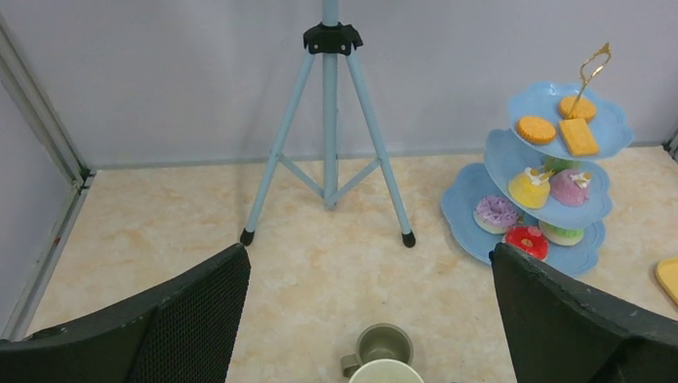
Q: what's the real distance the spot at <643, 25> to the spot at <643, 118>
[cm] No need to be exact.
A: 22 centimeters
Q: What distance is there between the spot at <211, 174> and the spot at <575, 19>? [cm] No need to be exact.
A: 67 centimeters
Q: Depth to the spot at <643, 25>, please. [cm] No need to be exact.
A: 68 centimeters
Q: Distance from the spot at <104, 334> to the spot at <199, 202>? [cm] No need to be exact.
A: 66 centimeters
